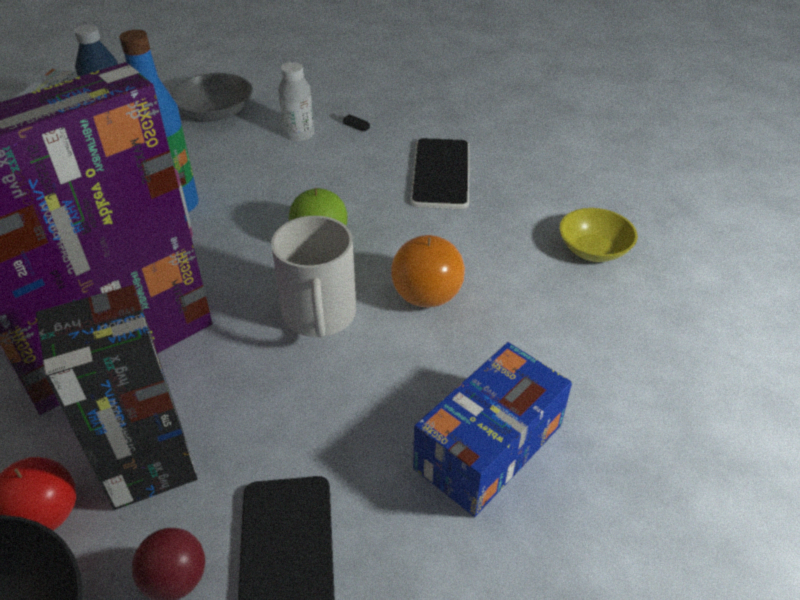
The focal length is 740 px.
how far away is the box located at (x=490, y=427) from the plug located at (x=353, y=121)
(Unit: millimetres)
About 624 mm.
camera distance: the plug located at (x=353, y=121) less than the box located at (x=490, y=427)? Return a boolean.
False
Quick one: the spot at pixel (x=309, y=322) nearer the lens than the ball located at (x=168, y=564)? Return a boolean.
False
